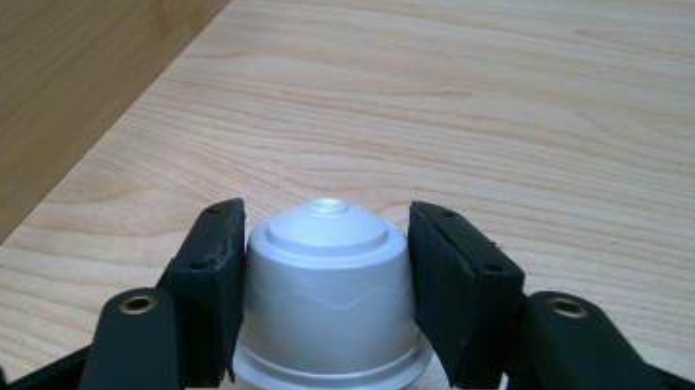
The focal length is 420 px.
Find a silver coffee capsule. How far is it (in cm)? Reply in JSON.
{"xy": [330, 299], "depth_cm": 7.5}
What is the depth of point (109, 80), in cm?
18.9
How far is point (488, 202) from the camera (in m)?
0.151
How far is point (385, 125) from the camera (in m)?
0.180
